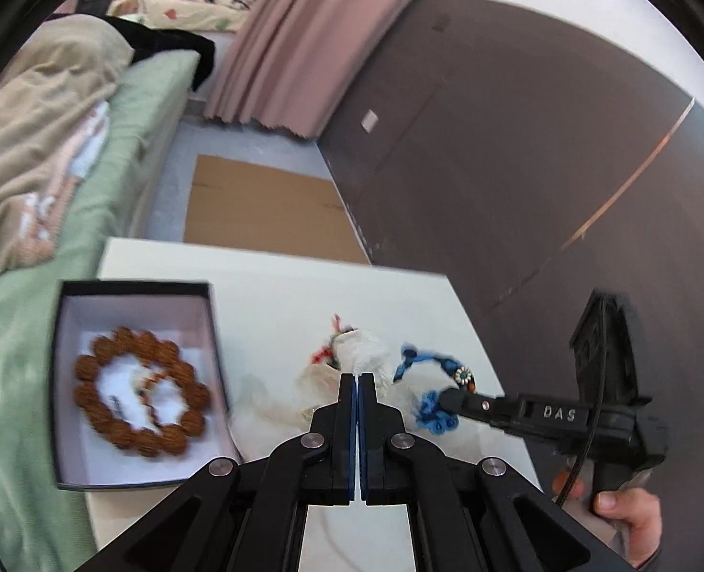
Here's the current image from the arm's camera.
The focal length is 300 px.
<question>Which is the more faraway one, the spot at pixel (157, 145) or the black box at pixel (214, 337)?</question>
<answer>spot at pixel (157, 145)</answer>
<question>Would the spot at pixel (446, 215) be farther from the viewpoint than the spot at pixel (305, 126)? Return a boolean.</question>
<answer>false</answer>
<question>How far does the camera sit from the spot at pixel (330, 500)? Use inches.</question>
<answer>2.4</answer>
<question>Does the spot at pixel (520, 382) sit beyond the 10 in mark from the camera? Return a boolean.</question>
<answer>true</answer>
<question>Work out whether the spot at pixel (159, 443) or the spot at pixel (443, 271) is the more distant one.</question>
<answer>spot at pixel (443, 271)</answer>
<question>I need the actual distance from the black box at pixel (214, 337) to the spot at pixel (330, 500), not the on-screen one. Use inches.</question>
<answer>4.6</answer>
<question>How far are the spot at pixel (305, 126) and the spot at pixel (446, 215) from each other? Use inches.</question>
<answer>42.0</answer>
